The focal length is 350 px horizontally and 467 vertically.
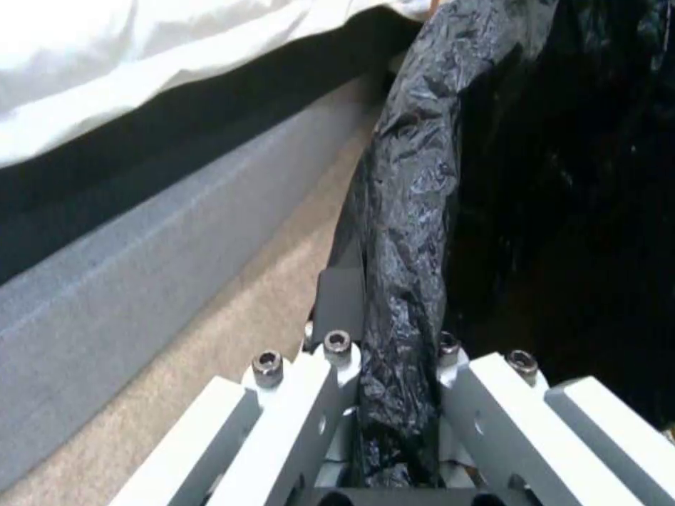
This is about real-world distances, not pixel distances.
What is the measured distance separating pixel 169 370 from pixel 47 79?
1.145 ft

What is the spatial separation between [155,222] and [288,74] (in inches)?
9.53

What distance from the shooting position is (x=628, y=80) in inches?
6.12

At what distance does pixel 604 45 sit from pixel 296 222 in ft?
2.003

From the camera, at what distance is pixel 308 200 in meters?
0.763

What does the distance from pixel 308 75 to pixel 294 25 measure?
142 millimetres

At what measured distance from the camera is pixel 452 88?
0.384 ft

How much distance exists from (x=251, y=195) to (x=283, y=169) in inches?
3.26

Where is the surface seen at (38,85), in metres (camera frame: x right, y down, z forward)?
(-0.219, -0.092, 0.256)

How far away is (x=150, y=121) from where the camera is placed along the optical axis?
0.373 m

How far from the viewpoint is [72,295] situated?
377 mm

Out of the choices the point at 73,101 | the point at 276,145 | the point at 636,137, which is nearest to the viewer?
the point at 636,137

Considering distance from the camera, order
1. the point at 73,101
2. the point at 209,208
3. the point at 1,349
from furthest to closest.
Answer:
the point at 209,208 → the point at 1,349 → the point at 73,101

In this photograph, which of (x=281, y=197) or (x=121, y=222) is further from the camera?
(x=281, y=197)

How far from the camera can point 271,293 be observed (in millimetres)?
622

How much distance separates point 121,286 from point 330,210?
0.429 meters

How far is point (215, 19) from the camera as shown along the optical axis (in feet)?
1.100

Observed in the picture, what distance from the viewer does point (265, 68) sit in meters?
0.464

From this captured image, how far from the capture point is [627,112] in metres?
0.162

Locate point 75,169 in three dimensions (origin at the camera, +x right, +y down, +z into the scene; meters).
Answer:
(-0.255, -0.061, 0.341)

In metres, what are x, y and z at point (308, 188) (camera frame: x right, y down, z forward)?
(-0.061, -0.105, 0.758)

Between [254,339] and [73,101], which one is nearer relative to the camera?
[73,101]
